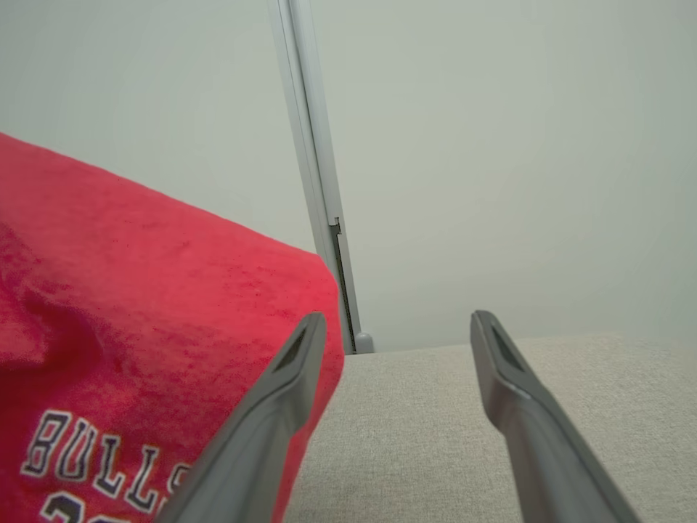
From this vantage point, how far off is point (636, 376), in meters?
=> 0.330 m
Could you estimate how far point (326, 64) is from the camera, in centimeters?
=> 64.0 cm
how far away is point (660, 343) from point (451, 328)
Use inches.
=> 16.4 in
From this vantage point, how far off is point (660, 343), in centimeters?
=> 39.1 cm
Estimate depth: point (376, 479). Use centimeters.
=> 26.4 cm
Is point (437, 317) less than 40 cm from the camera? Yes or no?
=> no
